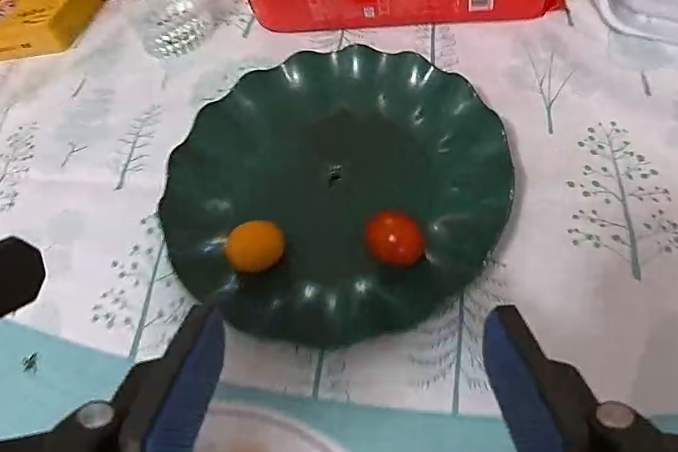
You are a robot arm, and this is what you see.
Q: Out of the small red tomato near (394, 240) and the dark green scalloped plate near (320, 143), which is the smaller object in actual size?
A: small red tomato
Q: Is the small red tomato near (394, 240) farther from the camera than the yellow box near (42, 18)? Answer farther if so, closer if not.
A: closer
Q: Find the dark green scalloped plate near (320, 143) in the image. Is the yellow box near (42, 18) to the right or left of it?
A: left
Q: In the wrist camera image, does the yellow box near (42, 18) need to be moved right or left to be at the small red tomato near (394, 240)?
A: right
